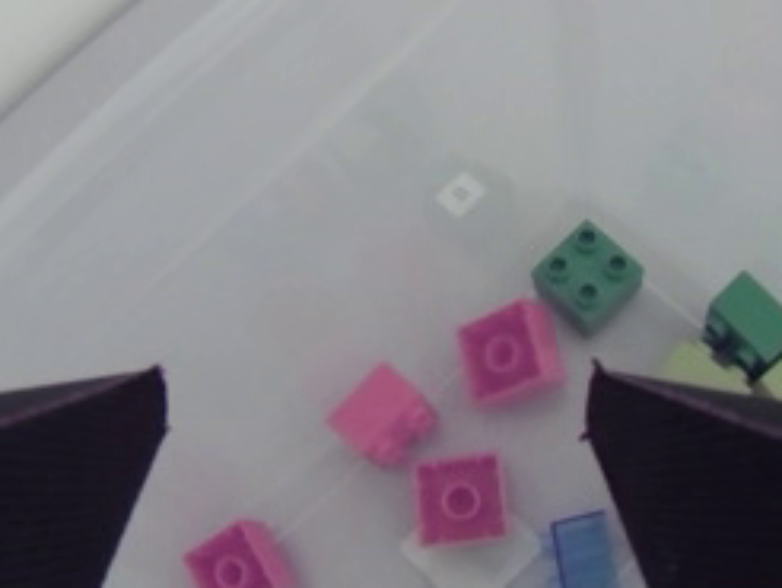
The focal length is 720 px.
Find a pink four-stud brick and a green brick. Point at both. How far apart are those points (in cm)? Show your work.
Pink four-stud brick: pixel (386, 417), depth: about 25.0 cm
Green brick: pixel (583, 274), depth: about 26.4 cm
Difference across the image: about 9.0 cm
Depth difference = 26.4 - 25.0 = 1.4 cm
Straight-line distance = sqrt(difference across the image^2 + depth difference^2) = sqrt(9.0^2 + 1.4^2) = 9.1 cm
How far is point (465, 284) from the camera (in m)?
0.298
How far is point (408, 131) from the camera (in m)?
0.345
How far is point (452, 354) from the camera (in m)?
0.285
